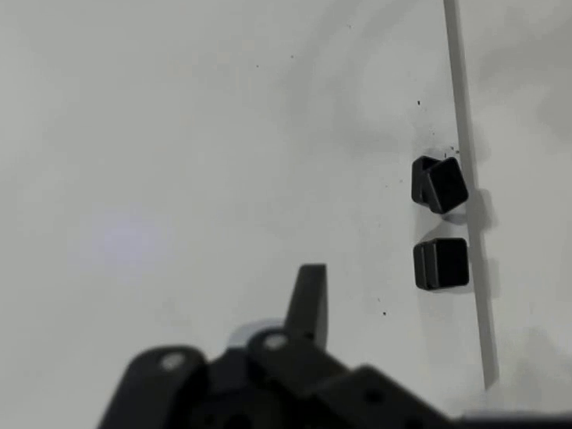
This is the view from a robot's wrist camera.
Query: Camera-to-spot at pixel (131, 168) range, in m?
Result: 0.288 metres.
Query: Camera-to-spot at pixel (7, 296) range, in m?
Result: 0.257 metres.
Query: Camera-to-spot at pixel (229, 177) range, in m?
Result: 0.315 metres.
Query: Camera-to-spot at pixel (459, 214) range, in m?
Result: 0.405 metres.
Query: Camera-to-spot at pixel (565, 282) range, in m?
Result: 0.515 metres.
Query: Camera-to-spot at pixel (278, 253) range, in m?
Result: 0.326 metres.
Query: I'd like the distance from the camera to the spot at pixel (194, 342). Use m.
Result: 0.296 metres.
